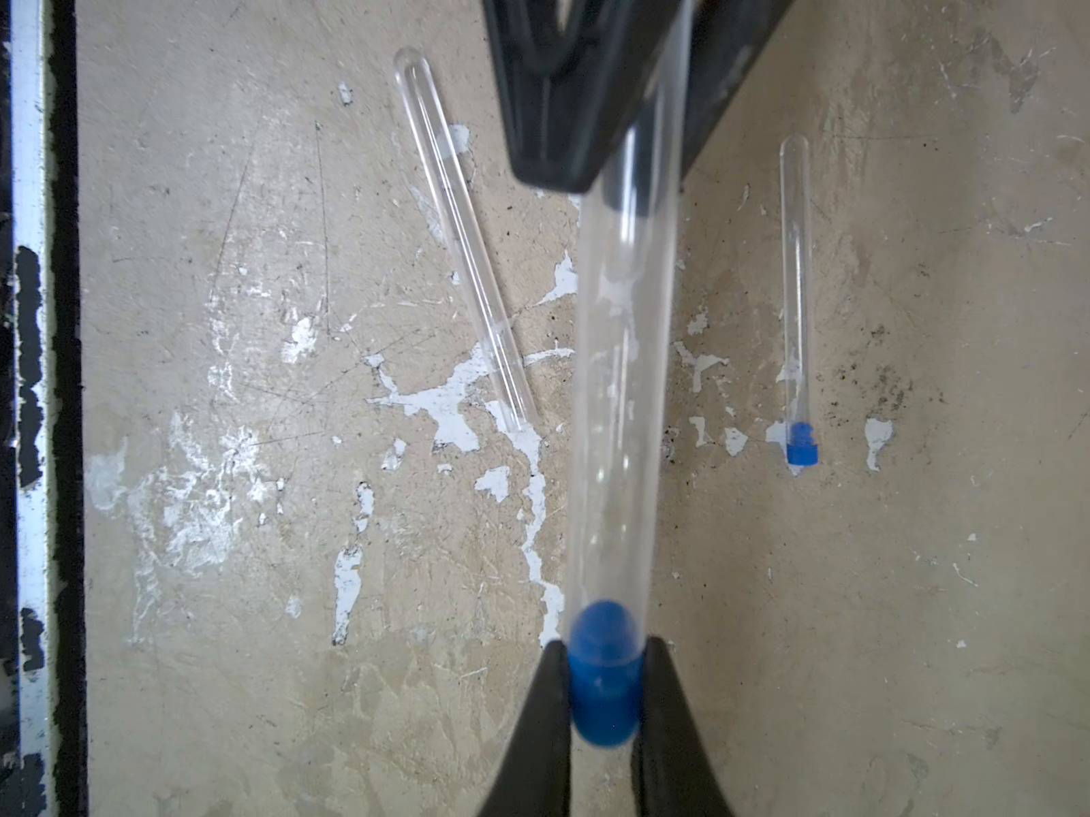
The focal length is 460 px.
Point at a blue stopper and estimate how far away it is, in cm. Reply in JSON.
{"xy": [606, 639], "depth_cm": 8.0}
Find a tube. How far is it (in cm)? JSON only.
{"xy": [447, 185], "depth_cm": 19.8}
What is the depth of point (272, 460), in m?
0.190
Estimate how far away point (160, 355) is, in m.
0.176
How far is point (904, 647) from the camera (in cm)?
30.1
